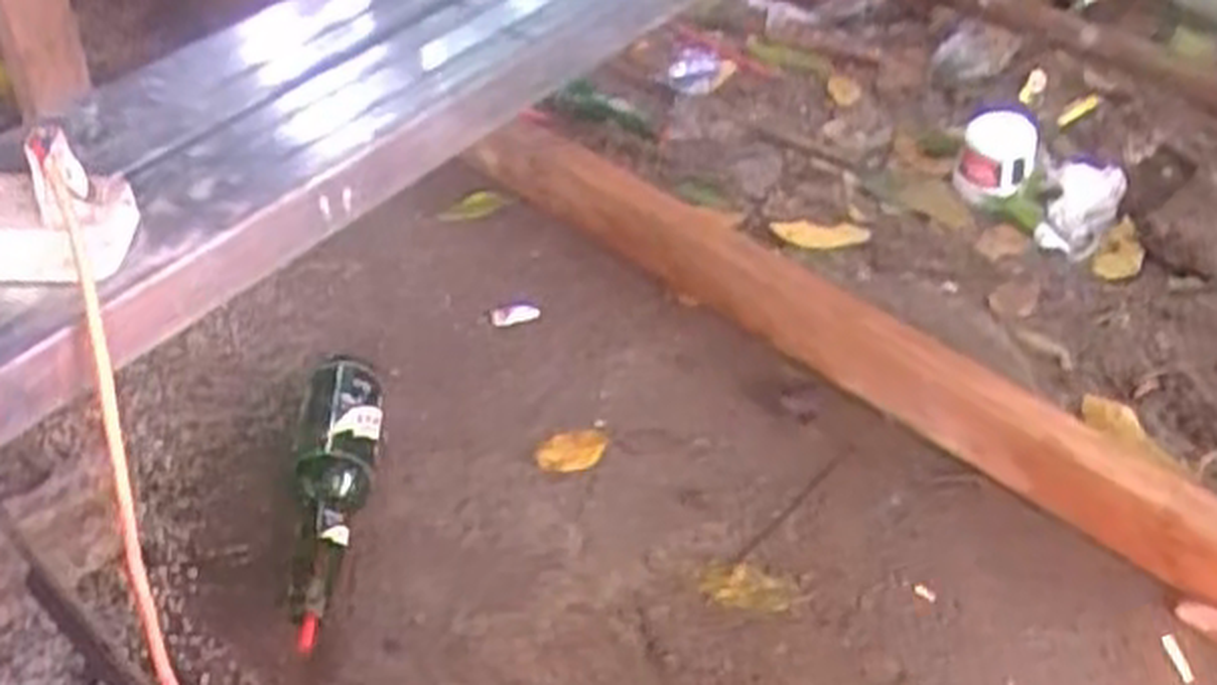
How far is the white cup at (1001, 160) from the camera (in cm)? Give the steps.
Edge pixels: (996, 105), (995, 198)
Physical size ≈ 11.2 cm
Size in pixels = sqrt((996 - 995)^2 + (198 - 105)^2) = 93 px
Focal length ≈ 1200 px
Depth = focal length * physical size / size in pixels = 1200 * 11.2 / 93 = 144.5 cm
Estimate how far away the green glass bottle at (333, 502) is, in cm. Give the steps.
Edge pixels: (348, 356), (307, 654)
Physical size ≈ 23.4 cm
Size in pixels = sqrt((348 - 307)^2 + (654 - 356)^2) = 301 px
Depth = focal length * physical size / size in pixels = 1200 * 23.4 / 301 = 93.3 cm
